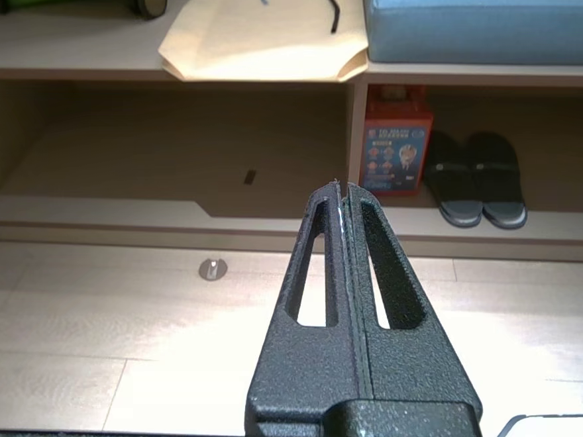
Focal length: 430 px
Query: Please report the distance between the lens and the spot at <74, 130>. Measure in cm. Leave out the unit.
Result: 111.0
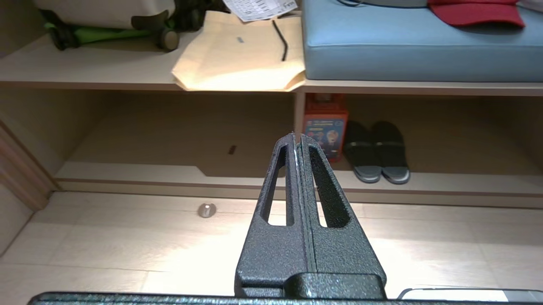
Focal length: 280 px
Query: Please report the distance between the lens and the floor at <127, 246>. Measure in cm. Leave out the unit.
Result: 79.2
